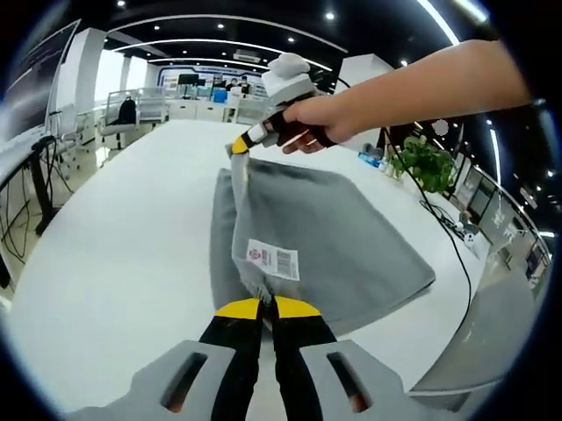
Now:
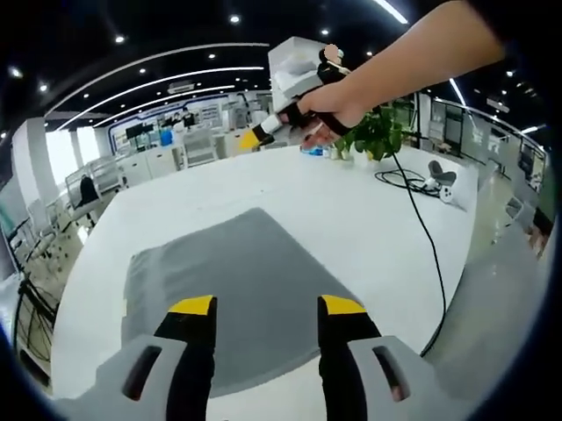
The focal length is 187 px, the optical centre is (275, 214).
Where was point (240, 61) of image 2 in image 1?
[313, 55]
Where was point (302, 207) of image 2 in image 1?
[374, 196]
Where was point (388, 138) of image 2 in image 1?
[440, 176]
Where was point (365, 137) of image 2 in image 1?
[422, 167]
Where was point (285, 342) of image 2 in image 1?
[390, 285]
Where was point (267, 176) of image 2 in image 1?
[337, 162]
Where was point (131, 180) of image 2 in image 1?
[173, 120]
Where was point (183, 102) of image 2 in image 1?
[241, 71]
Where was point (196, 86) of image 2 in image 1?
[261, 61]
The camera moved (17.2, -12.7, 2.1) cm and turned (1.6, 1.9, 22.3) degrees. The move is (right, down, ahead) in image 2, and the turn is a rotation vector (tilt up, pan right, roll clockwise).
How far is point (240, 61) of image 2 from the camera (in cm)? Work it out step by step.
Match in image 1: (313, 55)
Lens distortion: too large to triangulate
Depth by eye ≈ 374.9 cm
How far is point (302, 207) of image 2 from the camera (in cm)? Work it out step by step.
Match in image 1: (374, 196)
Lens distortion: too large to triangulate
Depth by eye ≈ 50.1 cm
